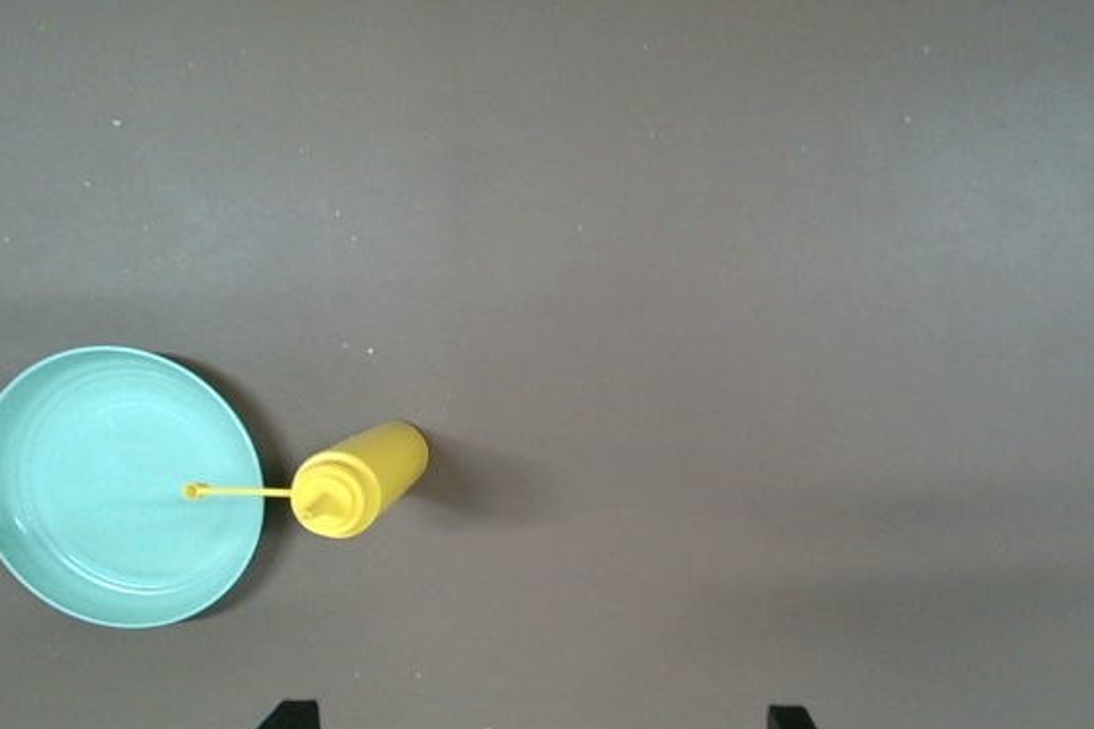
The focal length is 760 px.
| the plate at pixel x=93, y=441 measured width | 20 cm |
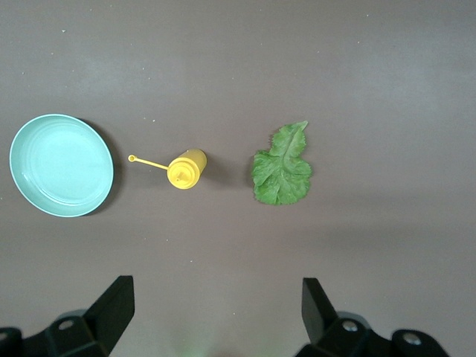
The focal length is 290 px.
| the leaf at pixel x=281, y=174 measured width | 10 cm |
